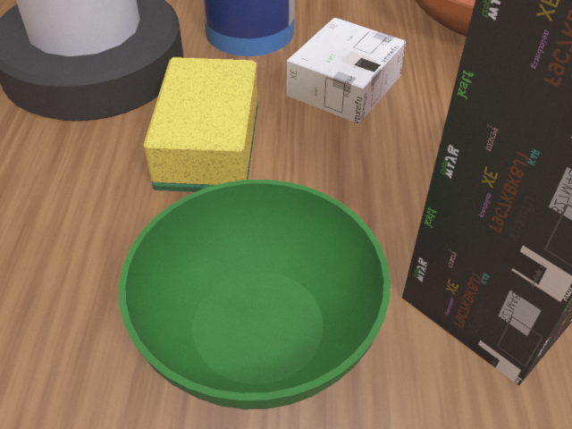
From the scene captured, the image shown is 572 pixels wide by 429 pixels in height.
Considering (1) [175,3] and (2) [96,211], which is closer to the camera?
(2) [96,211]

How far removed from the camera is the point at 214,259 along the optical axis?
32.3 centimetres

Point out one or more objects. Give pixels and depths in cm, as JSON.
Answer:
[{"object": "sponge", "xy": [202, 124], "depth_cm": 35.8}, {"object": "bowl", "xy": [255, 293], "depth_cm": 31.9}]

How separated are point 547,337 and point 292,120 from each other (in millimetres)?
222

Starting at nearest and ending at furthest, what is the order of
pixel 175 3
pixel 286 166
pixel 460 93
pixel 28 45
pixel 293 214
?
pixel 460 93 < pixel 293 214 < pixel 286 166 < pixel 28 45 < pixel 175 3

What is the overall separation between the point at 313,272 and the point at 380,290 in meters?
0.052

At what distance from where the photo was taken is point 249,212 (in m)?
0.323

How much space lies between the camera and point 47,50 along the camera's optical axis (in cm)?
40.7

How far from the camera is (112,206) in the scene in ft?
1.197

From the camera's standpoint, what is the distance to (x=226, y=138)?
35.0cm

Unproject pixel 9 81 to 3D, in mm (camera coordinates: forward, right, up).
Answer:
(405, -179, 86)

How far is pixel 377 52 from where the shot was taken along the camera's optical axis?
16.52 inches

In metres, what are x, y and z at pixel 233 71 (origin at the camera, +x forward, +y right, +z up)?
(0.393, -0.033, 0.090)

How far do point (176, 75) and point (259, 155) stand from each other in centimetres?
7.1

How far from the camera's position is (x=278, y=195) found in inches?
12.48

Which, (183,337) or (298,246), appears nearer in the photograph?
(183,337)

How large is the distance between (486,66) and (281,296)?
6.23 inches

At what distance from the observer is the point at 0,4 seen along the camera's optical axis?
1.699 feet
